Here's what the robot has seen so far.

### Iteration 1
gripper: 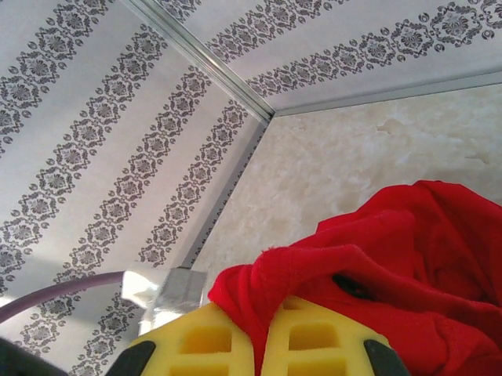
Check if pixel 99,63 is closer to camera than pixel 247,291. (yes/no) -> no
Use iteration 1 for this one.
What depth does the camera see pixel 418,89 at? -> About 499 mm.
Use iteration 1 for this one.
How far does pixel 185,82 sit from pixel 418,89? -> Around 515 mm, point to point.

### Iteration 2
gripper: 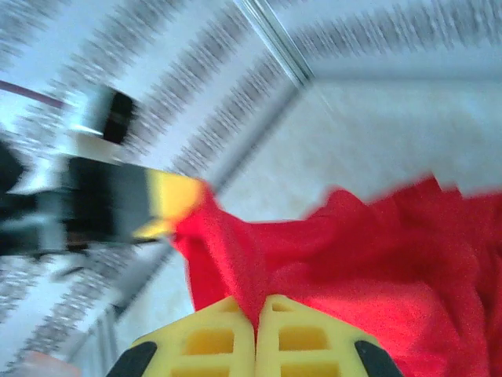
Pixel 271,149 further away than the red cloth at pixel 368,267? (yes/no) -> yes
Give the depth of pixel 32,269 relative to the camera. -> 622 mm, roughly.
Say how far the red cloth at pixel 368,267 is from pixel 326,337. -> Around 264 mm, point to point.
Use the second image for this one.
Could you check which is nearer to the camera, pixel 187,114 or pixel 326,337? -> Going with pixel 326,337.
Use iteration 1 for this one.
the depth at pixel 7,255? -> Pixel 7,255 sits about 603 mm away.
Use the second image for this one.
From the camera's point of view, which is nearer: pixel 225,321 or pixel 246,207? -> Pretty sure it's pixel 225,321.
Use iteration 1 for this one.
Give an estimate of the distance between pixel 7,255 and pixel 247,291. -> The distance is about 719 mm.
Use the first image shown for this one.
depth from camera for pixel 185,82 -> Its depth is about 756 mm.
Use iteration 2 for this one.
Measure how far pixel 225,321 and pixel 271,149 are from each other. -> Around 612 mm.
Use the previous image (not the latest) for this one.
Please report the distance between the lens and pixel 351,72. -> I'd estimate 580 mm.
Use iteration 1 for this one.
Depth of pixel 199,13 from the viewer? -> Roughly 643 mm.
